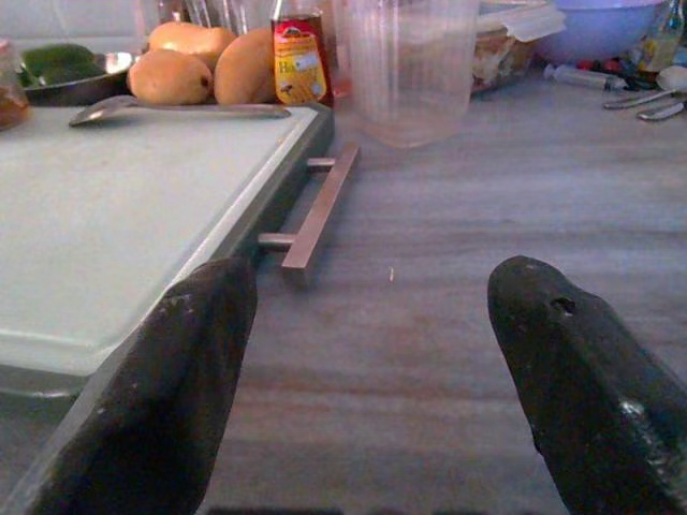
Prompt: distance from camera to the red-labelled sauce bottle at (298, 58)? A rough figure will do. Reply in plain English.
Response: It's 36 centimeters away.

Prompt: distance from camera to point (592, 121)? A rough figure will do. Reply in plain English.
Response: It's 33 centimeters away.

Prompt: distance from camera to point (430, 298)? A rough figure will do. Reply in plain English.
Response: It's 18 centimeters away.

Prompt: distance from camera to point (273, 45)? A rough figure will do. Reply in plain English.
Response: It's 38 centimeters away.

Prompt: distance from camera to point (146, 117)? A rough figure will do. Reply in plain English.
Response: It's 34 centimeters away.

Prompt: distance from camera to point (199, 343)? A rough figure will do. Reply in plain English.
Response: It's 7 centimeters away.

